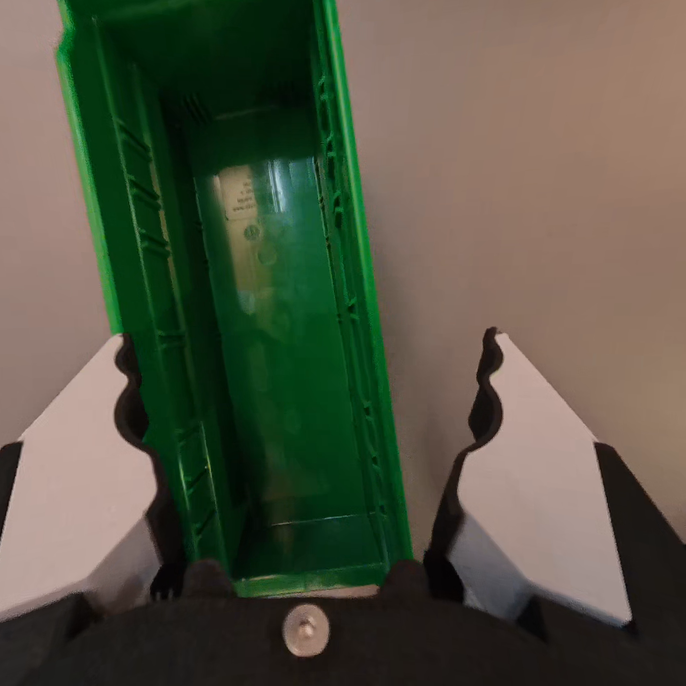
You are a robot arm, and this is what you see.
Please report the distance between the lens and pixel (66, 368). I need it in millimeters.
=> About 295 millimeters.
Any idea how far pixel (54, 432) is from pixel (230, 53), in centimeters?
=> ~20.0 centimeters
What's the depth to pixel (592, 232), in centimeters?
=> Its depth is about 30.4 centimeters.
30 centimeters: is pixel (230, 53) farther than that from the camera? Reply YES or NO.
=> NO.
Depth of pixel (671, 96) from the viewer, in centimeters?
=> Approximately 30.1 centimeters.
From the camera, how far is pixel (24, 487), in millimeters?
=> It's about 65 millimeters away.
